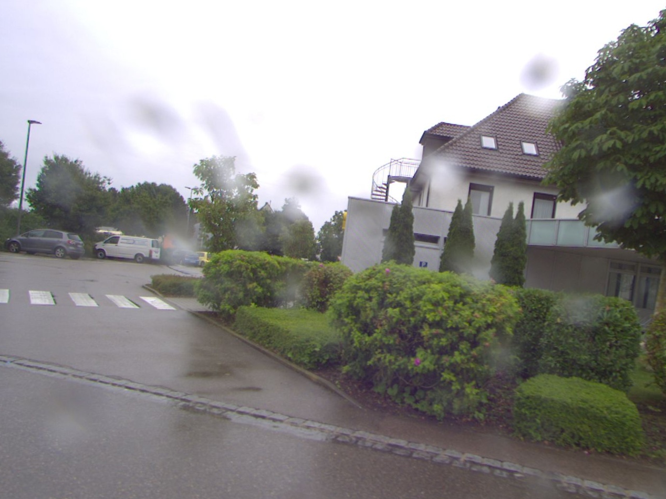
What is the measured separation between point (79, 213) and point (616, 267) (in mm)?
36007

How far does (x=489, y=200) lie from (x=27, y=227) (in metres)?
30.2

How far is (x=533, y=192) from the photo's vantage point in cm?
2461

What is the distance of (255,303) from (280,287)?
1.96 feet

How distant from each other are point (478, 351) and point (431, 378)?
0.84 metres

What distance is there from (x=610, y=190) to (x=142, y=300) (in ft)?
36.0

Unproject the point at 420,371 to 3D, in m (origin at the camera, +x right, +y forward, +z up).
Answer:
(0.99, 5.67, -1.32)

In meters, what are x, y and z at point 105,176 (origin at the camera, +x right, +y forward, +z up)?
(-17.59, 43.01, 5.41)

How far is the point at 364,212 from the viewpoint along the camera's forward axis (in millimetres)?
20127

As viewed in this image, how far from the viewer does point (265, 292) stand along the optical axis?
35.1 ft

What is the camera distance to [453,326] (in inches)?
223

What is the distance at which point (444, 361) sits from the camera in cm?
560

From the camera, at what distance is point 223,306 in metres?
10.7

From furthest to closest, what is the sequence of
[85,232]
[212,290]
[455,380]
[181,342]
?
[85,232] → [212,290] → [181,342] → [455,380]

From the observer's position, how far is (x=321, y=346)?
7.54 m

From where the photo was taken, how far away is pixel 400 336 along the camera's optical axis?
6050mm

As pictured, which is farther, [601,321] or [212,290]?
[212,290]

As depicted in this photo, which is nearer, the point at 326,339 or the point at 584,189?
the point at 326,339

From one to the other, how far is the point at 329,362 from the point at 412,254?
9.92m

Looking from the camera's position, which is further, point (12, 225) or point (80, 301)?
point (12, 225)

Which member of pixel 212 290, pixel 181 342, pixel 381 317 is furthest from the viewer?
pixel 212 290

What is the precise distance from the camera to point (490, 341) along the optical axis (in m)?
5.48

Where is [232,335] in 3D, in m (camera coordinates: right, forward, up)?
(-1.82, 9.64, -1.53)
